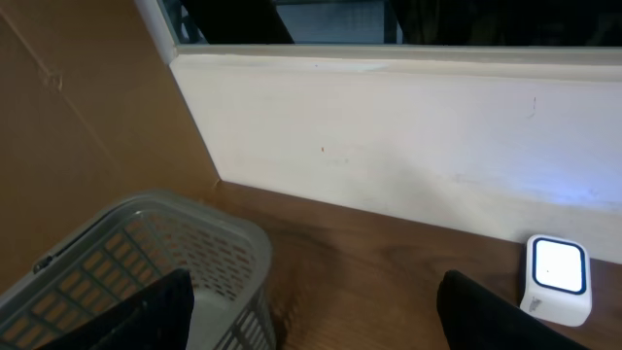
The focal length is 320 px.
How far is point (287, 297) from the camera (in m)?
0.631
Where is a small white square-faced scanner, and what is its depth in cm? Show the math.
Position in the image: (556, 301)
Edge pixels: (554, 322), (562, 239)
Apparent size = sqrt((562 - 554)**2 + (322 - 239)**2) = 83 px
True size ~ 13.8 cm
Distance = focal length * true size / apparent size = 320 * 13.8 / 83 = 53.2 cm
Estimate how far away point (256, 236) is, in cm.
39.9
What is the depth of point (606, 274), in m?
0.576
